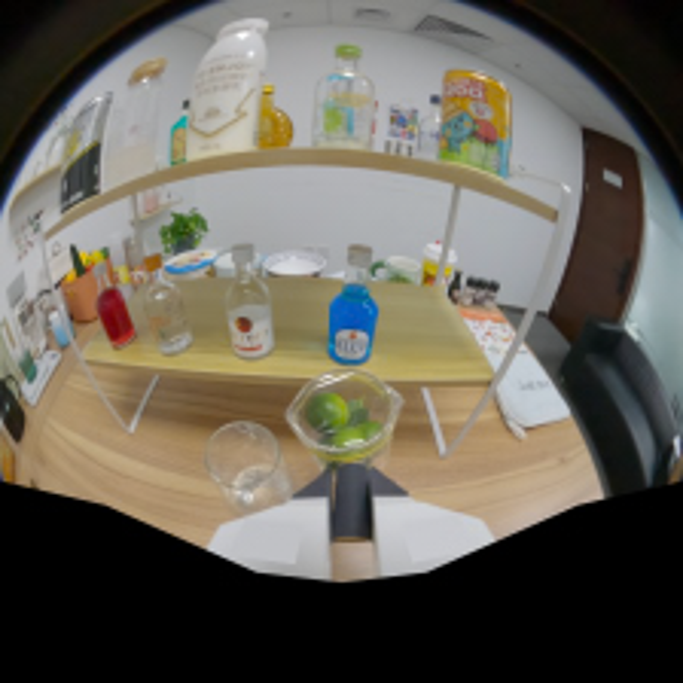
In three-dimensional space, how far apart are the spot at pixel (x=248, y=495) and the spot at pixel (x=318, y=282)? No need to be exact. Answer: 28cm
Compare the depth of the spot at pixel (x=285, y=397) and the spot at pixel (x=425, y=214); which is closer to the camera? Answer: The spot at pixel (x=285, y=397)
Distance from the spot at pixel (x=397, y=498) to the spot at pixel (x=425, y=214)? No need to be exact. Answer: 210cm
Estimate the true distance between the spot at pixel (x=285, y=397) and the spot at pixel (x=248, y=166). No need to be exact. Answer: 34cm
